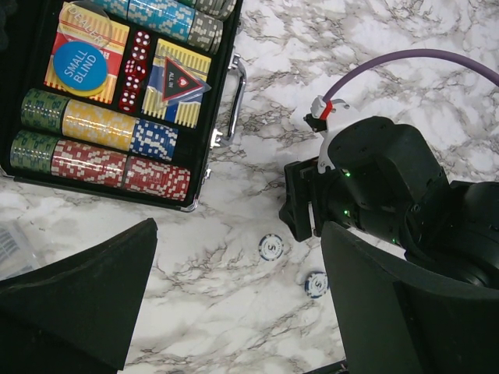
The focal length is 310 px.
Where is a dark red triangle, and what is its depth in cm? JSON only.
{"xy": [181, 82], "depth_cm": 35.7}
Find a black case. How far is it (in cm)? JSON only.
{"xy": [32, 27], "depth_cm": 29.9}
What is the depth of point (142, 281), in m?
0.132
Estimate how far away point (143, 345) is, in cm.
39.1
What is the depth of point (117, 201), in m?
0.372
